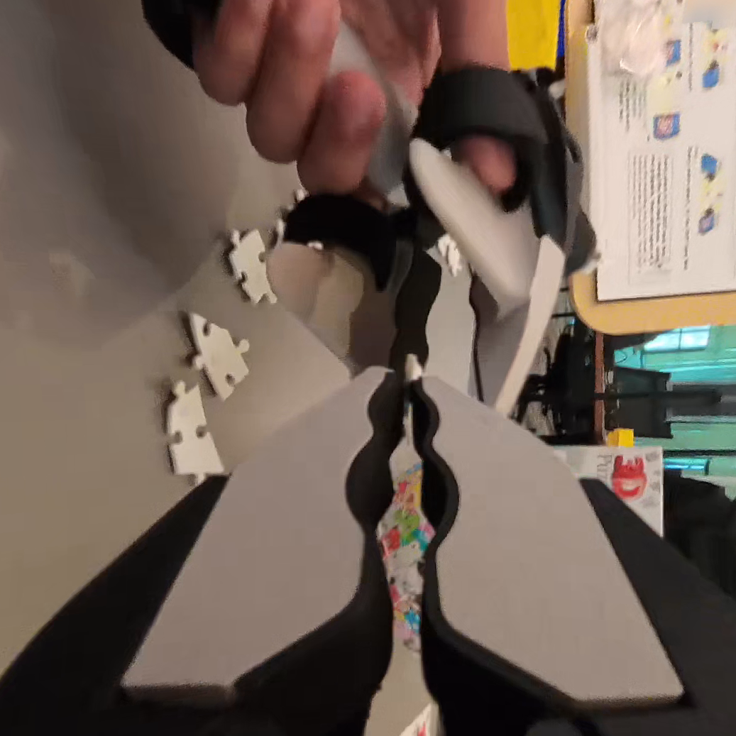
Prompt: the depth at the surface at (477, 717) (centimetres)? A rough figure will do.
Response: 7 cm

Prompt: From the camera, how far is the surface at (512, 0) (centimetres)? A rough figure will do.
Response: 49 cm

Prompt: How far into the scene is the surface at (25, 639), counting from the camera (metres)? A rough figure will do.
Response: 0.18 m

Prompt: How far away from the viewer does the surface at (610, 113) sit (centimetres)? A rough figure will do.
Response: 55 cm

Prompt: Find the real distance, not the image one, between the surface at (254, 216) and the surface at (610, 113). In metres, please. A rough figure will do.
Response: 0.42 m

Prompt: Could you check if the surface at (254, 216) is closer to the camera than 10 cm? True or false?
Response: false

